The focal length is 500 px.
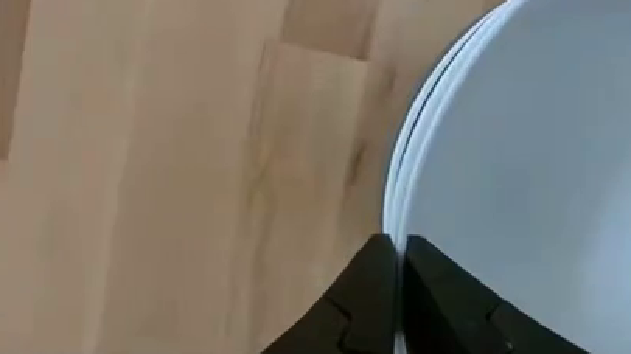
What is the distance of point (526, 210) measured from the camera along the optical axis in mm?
116

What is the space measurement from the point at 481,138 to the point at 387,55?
10.8 cm

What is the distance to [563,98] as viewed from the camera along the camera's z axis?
109 millimetres

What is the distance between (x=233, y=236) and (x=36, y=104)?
91 millimetres

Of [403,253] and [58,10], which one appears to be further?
[58,10]

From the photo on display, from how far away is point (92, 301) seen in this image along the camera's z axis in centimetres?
21.4

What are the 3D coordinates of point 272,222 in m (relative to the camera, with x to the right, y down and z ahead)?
(-0.017, 0.019, 0.214)

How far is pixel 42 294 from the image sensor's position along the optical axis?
0.21m

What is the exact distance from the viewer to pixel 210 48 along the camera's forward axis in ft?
0.67

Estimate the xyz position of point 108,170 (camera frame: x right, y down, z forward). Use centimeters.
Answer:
(-8.2, -0.3, 20.8)

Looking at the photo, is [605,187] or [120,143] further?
[120,143]

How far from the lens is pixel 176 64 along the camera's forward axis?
0.20m

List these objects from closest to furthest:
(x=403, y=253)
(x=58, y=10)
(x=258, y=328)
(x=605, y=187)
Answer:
(x=403, y=253) < (x=605, y=187) < (x=58, y=10) < (x=258, y=328)

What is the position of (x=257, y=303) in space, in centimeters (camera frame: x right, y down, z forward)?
(-2.4, 5.4, 21.8)

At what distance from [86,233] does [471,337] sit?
0.606 feet

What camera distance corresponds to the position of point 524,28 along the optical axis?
0.10 meters

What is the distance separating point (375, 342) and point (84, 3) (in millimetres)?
188

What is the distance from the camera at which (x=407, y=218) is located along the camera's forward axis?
0.10 metres

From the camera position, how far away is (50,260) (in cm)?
21.1

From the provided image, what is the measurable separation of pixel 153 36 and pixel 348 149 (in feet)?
0.29

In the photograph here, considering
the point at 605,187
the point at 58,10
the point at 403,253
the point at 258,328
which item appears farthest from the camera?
the point at 258,328

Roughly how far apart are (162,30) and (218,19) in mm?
22
